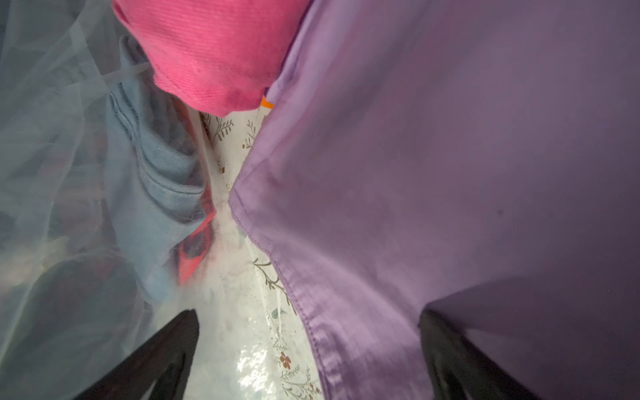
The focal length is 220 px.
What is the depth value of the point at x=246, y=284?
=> From the lens, the point at x=246, y=284 is about 22.9 centimetres away.
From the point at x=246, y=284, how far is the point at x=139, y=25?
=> Going straight from the point at x=246, y=284 to the point at x=139, y=25 covers 20.2 centimetres.
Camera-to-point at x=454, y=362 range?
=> The scene depth at the point at x=454, y=362 is 7.3 centimetres.
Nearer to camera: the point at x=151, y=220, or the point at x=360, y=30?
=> Of the point at x=360, y=30 and the point at x=151, y=220, the one nearer the lens is the point at x=360, y=30.
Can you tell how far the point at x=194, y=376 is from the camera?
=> As far as I can tell, the point at x=194, y=376 is 37.3 centimetres from the camera.
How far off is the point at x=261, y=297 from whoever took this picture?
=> Measured from the camera, the point at x=261, y=297 is 21.2 centimetres away.
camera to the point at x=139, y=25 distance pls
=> Along the camera's viewing axis, the point at x=139, y=25 is 9.8 centimetres out.
